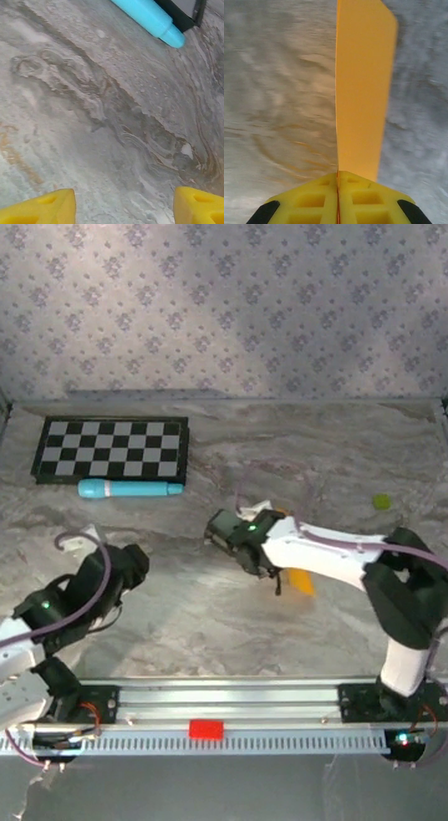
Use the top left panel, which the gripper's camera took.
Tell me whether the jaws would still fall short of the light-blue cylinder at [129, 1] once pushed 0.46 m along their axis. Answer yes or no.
No.

